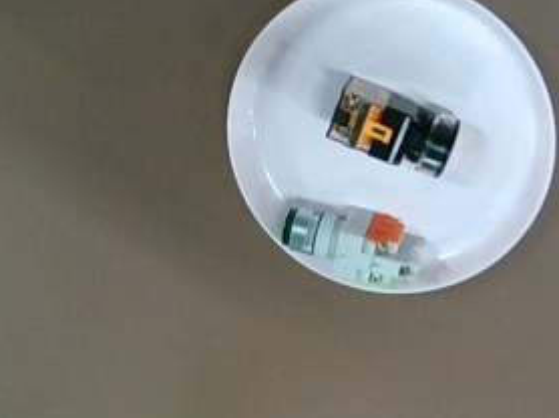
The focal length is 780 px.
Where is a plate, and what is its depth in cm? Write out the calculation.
Location: (403, 33)
Opposite edges: (228, 134), (553, 134)
Size in pixels = 553 − 228 = 325 px
Actual size ≈ 18.2 cm
Depth = focal length × actual size ÷ size in pixels = 780 × 18.2 ÷ 325 = 43.7 cm
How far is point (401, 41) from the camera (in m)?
0.414
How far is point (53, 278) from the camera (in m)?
0.536
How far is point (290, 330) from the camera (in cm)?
51.9
